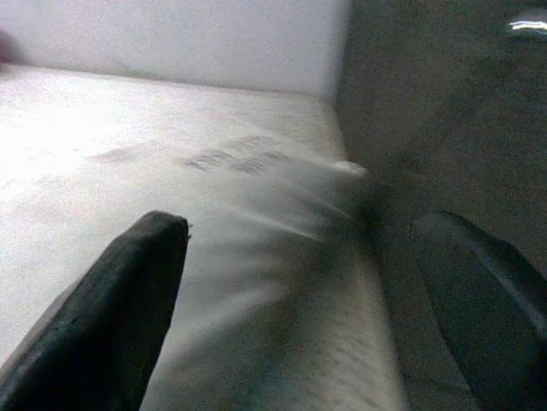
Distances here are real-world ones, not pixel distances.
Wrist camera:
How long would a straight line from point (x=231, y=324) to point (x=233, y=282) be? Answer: Somewhere around 1.1in.
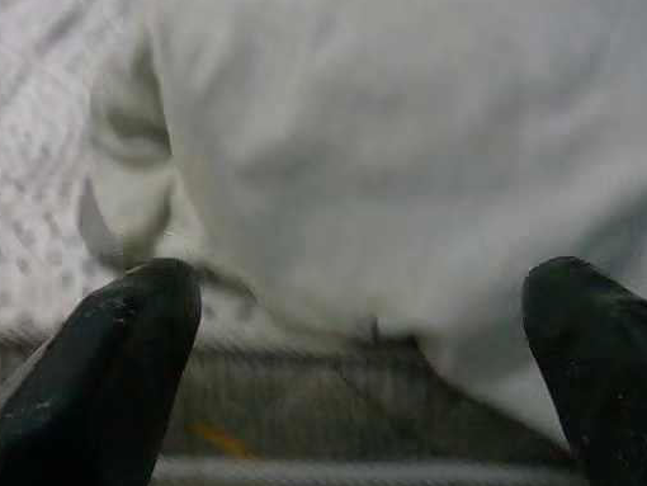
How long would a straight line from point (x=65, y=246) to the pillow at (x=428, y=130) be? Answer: Somewhere around 7.9in.
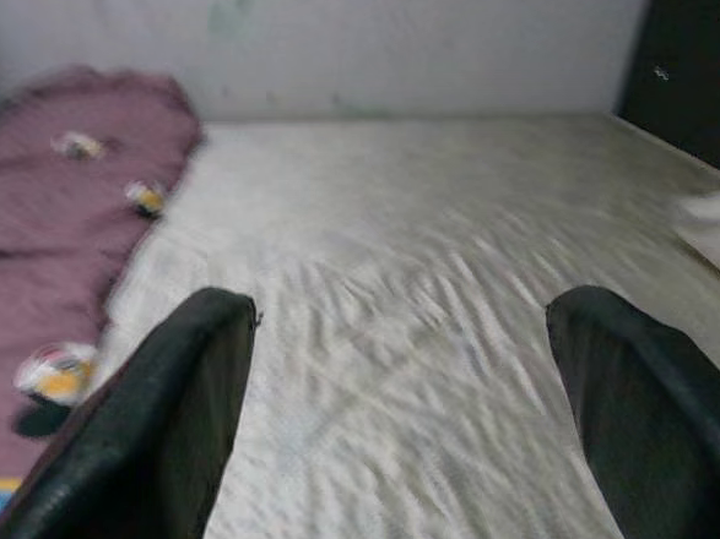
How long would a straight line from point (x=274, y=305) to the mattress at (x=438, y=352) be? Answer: Somewhere around 9.3in.
